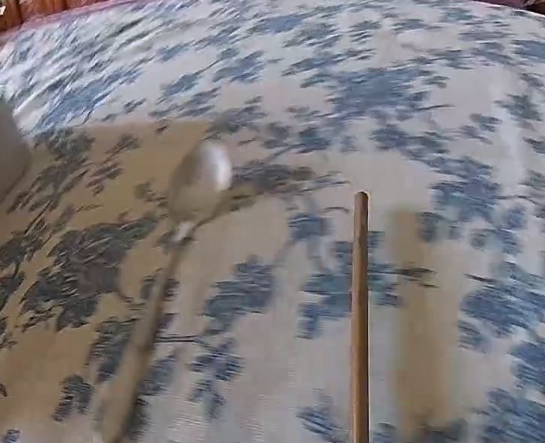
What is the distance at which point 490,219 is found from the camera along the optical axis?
0.189 metres

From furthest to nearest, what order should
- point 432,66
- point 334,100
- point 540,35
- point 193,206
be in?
1. point 540,35
2. point 432,66
3. point 334,100
4. point 193,206

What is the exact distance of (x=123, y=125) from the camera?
0.295m

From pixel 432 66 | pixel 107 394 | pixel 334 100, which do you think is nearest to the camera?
pixel 107 394

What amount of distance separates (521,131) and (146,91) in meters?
0.255

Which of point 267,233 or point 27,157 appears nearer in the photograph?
point 267,233

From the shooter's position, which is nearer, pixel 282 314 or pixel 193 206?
pixel 282 314

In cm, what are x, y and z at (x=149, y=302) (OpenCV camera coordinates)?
(-4.9, 3.0, 17.8)

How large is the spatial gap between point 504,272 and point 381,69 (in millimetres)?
197

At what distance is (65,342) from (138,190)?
91 mm

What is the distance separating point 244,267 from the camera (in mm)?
184

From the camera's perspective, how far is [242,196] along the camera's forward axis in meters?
0.218

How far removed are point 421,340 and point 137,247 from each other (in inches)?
5.00

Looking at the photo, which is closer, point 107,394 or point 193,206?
point 107,394

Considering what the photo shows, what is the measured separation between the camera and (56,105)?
356 mm

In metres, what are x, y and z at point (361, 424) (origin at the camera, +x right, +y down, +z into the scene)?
(0.025, 0.057, 0.120)

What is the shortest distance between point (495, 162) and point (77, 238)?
0.693 ft

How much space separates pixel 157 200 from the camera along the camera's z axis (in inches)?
8.91

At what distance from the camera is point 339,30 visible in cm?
38.6

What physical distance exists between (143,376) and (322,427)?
0.066 m

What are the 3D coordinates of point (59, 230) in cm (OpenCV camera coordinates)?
(-11.0, -0.2, 22.3)

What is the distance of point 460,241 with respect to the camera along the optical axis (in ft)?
0.593

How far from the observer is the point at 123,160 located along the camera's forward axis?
26.1 cm
